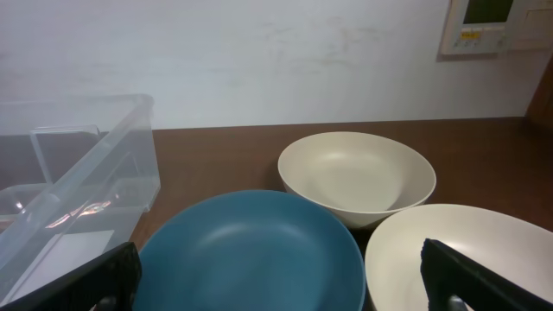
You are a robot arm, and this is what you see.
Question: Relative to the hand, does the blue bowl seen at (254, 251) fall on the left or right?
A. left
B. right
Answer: A.

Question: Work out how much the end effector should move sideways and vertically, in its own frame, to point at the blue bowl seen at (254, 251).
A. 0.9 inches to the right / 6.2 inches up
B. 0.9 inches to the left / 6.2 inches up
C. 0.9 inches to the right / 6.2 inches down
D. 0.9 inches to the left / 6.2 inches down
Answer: D.

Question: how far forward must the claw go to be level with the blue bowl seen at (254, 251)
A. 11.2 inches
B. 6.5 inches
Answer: B.

